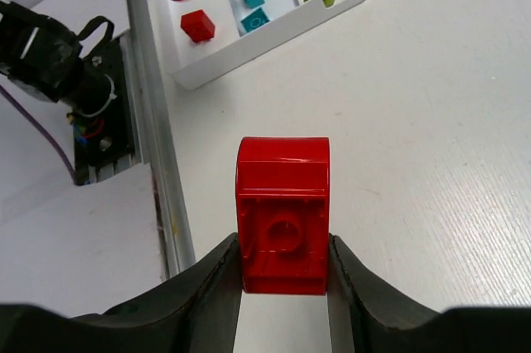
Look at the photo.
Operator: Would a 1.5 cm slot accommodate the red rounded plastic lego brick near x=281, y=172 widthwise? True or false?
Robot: False.
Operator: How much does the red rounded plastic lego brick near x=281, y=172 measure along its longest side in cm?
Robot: 5.8 cm end to end.
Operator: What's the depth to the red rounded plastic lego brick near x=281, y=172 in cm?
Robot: About 12.9 cm.
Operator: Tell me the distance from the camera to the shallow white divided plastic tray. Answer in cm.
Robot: About 44.1 cm.
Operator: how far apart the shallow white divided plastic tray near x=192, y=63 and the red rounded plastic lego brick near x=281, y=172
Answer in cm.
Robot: About 37.0 cm, straight-line.
